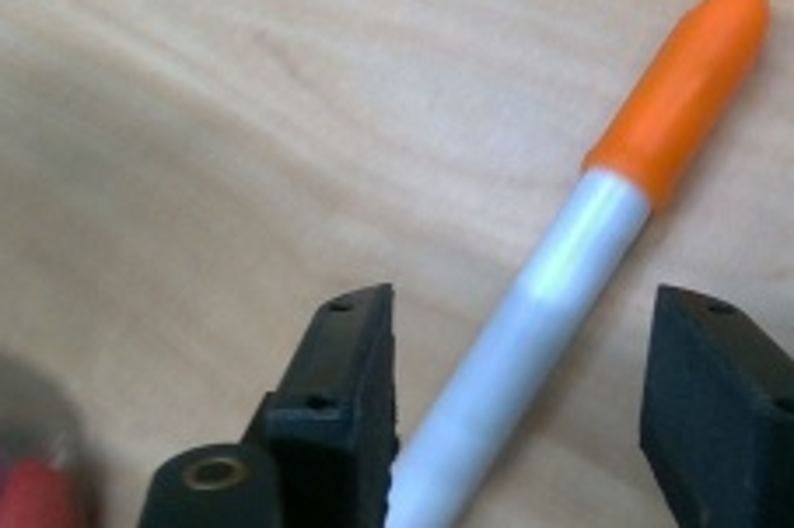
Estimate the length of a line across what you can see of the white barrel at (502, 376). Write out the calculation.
Physical size ≈ 1.4 cm
Edge pixels: (467, 354), (532, 395)
Size in the image = √((532 − 467)² + (395 − 354)²) = 77 px
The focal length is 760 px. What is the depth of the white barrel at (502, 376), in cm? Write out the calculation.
Distance = focal length × physical size / size in the image = 760 × 1.4 / 77 = 13.8 cm
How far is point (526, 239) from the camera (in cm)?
15.5
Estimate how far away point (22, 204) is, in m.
0.20
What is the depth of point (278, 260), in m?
0.17
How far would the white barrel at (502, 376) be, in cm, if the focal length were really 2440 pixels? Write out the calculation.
Distance = focal length × physical size / size in the image = 2440 × 1.4 / 77 = 44.4 cm
